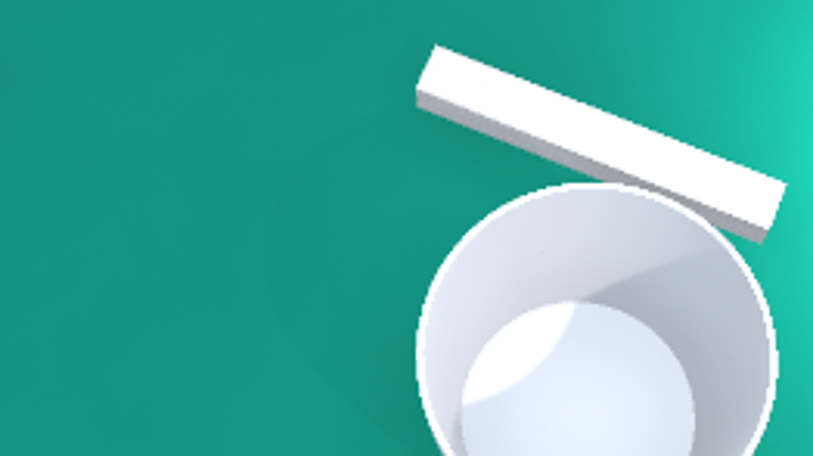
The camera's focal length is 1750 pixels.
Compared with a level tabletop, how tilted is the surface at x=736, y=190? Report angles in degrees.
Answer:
0
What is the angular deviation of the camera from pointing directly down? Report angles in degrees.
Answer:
17
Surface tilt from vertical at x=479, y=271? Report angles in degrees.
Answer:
5
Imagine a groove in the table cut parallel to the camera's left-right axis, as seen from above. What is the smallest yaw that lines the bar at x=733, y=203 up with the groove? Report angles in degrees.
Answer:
24
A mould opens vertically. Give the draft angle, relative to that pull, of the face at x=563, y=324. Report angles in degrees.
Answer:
90
